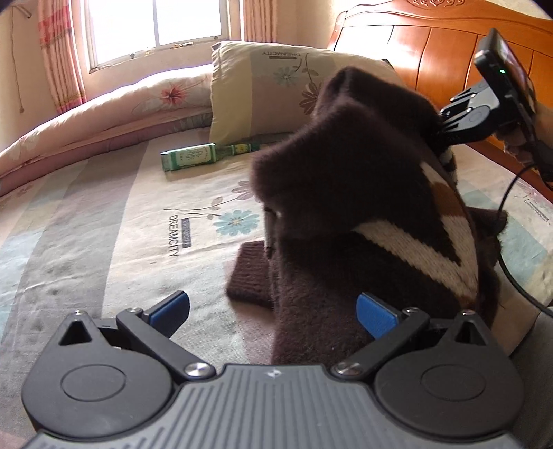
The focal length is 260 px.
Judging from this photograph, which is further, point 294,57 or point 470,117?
point 294,57

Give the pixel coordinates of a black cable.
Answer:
(515,284)

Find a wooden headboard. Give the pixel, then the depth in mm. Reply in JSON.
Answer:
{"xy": [432, 62], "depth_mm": 768}

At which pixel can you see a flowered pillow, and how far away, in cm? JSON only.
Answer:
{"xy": [263, 93], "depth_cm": 59.6}

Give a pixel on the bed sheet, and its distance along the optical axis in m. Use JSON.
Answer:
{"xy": [104, 242], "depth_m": 0.382}

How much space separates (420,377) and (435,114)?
304mm

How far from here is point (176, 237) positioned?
391 millimetres

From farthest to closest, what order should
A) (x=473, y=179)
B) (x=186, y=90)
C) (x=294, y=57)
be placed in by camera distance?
(x=186, y=90) → (x=294, y=57) → (x=473, y=179)

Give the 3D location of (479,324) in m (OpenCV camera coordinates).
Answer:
(0.078, 0.035, 0.070)

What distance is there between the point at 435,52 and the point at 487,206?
0.82 metres

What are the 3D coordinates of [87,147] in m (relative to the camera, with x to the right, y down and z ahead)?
(-0.670, -0.312, 0.711)

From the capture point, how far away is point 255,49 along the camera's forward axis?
60.3 cm

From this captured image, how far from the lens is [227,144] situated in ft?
2.09

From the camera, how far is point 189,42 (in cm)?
186.3

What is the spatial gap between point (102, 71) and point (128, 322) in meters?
2.73

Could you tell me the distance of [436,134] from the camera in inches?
9.73

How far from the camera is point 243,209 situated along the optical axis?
446 mm

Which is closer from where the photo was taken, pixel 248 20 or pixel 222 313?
pixel 222 313

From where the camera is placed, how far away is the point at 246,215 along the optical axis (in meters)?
0.43

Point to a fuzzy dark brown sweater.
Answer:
(346,180)

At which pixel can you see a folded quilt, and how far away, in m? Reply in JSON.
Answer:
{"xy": [104, 107], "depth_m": 0.652}

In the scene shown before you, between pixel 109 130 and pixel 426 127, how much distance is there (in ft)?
2.99

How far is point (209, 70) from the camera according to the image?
0.73 m
